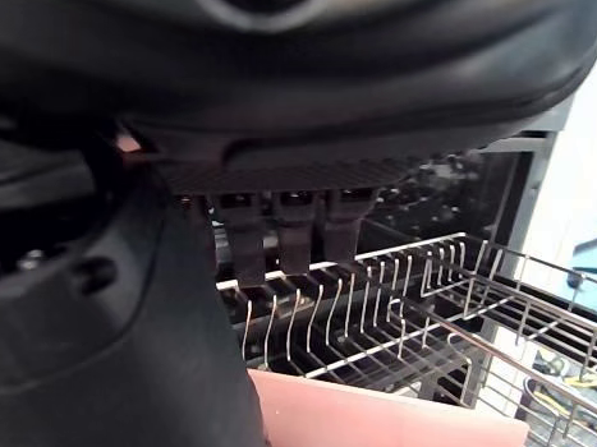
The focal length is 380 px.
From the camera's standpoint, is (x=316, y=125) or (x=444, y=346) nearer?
(x=316, y=125)

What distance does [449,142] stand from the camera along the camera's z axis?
70mm

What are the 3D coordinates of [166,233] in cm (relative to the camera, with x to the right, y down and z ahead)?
(-2.1, 0.2, 6.2)

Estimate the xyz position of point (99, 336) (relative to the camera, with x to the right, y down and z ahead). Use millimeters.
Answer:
(-27, 15, 52)

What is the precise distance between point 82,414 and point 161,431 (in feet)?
0.04

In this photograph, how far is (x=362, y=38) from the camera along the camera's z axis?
0.05m

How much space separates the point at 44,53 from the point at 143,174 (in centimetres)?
2.1

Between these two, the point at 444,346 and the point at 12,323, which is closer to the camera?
the point at 12,323

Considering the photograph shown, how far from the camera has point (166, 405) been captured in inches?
2.40

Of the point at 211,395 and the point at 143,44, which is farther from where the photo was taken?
the point at 211,395

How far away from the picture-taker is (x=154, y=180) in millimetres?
63

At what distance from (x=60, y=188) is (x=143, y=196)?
0.01 m

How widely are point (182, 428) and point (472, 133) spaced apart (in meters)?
0.07

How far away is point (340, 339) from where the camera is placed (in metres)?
0.37

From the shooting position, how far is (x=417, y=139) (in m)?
0.07

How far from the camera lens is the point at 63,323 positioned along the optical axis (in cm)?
4.9

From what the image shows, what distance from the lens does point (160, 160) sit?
2.54 inches

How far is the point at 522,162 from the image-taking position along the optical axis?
46.3 centimetres

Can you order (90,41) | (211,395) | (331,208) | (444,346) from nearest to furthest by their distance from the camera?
(90,41) → (211,395) → (331,208) → (444,346)

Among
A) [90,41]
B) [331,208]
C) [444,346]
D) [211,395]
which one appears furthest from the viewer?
[444,346]

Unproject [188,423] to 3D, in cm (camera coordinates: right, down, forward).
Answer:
(-1.8, 3.3, 6.4)
